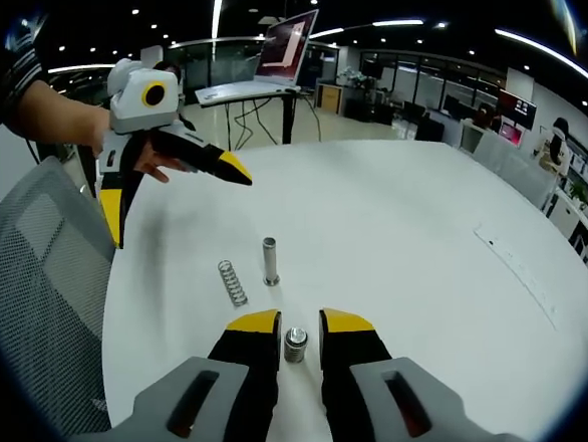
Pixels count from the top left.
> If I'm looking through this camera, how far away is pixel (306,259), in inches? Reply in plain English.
Looking through the camera, pixel (306,259) is about 9.6 in away.
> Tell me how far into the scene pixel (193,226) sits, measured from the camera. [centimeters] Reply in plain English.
Pixel (193,226) appears at a camera distance of 27.9 cm.
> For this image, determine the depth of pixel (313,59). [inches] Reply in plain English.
Pixel (313,59) has a depth from the camera of 167.7 in.
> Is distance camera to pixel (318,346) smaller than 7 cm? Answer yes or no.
No.
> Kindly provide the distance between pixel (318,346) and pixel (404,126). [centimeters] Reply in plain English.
The Euclidean distance from pixel (318,346) to pixel (404,126) measures 525.4 cm.
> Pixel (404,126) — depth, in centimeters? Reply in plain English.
The distance from the camera to pixel (404,126) is 412.5 cm.
